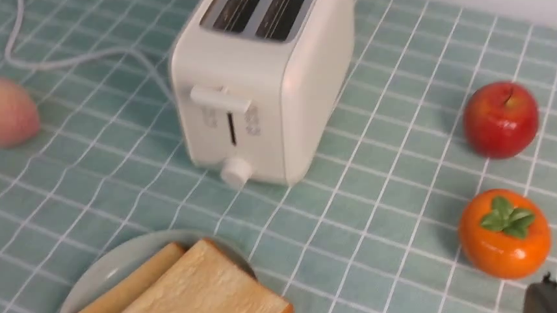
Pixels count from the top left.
**Question:** I'd like the distance from the camera to the persimmon at (504, 234).
**Answer:** 0.540 m.

**Question:** Ignore everything else; how wide is the persimmon at (504, 234)?
**Answer:** 0.084 m.

